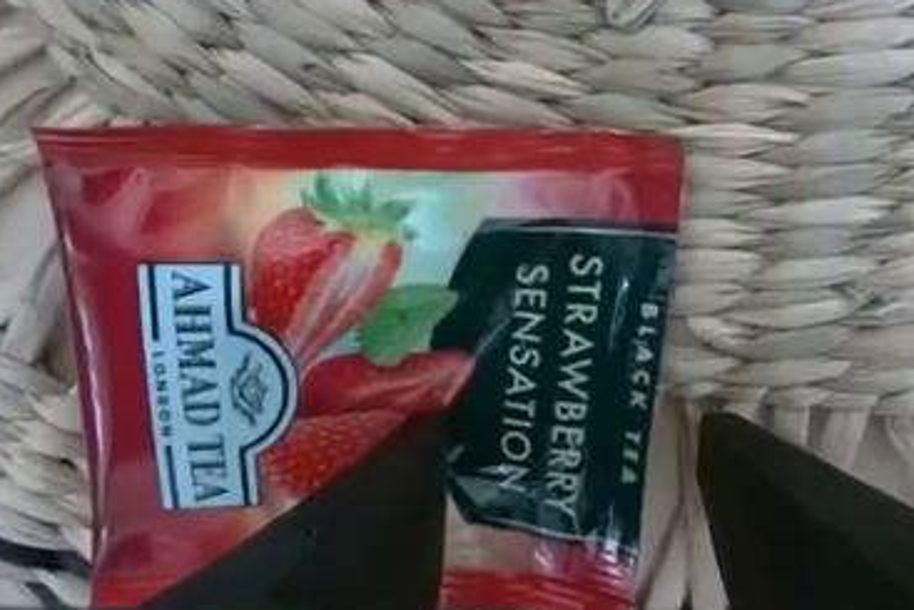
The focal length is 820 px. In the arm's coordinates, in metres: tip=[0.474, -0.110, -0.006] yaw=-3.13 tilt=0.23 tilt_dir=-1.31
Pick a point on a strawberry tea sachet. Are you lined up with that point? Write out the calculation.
Strawberry tea sachet: at (337, 282)
Where the gripper would land: (583, 441)
Gap right in the image: about -0.029 m
Gap up in the image: about 0.022 m
Image right, in the arm's axes = (cos(yaw), sin(yaw)) = (cos(-3.13), sin(-3.13)) = (-1.000, -0.012)
Image up, in the arm's axes = (-sin(yaw), cos(yaw)) = (0.012, -1.000)
Move = gap right * image right + gap up * image up = -0.029 * (-1.000, -0.012) + 0.022 * (0.012, -1.000) = (0.029, -0.022) m
New position = tip + move = (0.474, -0.110) + (0.029, -0.022) = (0.503, -0.132) m
Distance to move = sqrt(0.029^2 + (-0.022)^2) = 0.036 m
Lined up (within 0.02 m)? 0.036 >= 0.02, so no
